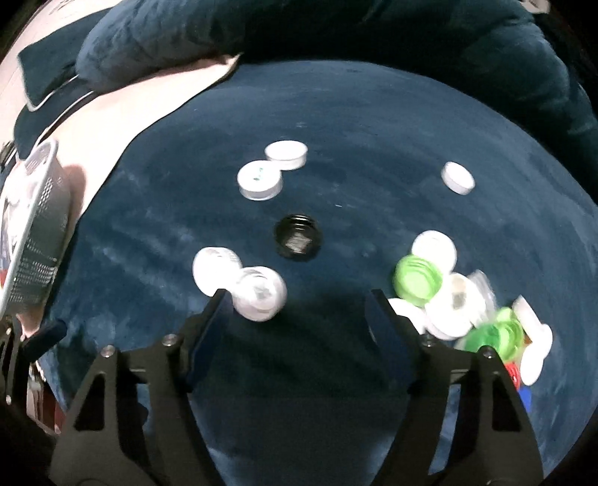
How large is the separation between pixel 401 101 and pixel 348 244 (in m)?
0.250

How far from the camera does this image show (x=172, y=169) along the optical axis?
0.195 meters

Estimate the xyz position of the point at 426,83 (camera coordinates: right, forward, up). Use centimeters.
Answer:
(23.4, 29.8, 29.2)

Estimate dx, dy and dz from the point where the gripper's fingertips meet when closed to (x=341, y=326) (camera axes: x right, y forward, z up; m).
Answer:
(0.025, 0.002, -0.013)

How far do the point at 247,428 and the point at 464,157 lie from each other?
32.4 cm

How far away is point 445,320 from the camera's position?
0.372 feet

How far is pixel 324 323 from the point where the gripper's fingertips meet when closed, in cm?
1.9

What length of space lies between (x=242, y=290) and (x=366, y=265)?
0.080 metres

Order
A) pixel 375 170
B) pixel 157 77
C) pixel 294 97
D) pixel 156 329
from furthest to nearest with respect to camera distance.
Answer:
1. pixel 157 77
2. pixel 294 97
3. pixel 375 170
4. pixel 156 329

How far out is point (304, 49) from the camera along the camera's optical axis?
0.315 metres

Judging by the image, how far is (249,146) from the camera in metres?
0.204

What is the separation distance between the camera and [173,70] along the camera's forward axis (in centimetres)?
34.0

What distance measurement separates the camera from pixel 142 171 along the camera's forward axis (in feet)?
0.654

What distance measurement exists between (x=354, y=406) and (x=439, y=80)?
21.33 inches

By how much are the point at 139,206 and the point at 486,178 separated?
36.6 cm

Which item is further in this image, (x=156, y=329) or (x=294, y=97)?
(x=294, y=97)

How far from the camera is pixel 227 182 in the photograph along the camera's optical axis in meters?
0.183

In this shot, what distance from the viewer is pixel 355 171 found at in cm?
18.5

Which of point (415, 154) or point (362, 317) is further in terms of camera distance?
point (415, 154)

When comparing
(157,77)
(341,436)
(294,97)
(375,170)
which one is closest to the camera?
(341,436)

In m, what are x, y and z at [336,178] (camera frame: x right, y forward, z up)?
(0.031, 0.181, 0.052)

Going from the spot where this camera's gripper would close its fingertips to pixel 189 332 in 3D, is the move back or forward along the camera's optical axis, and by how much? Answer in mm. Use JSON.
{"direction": "back", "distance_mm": 52}

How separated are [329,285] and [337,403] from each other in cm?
7.5

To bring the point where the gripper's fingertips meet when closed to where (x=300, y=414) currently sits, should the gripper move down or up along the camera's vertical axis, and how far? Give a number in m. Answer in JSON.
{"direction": "down", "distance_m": 0.063}

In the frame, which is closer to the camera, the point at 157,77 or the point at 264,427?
the point at 264,427

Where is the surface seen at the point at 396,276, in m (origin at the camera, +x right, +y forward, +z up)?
(0.059, 0.129, -0.019)

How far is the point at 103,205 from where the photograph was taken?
7.20 inches
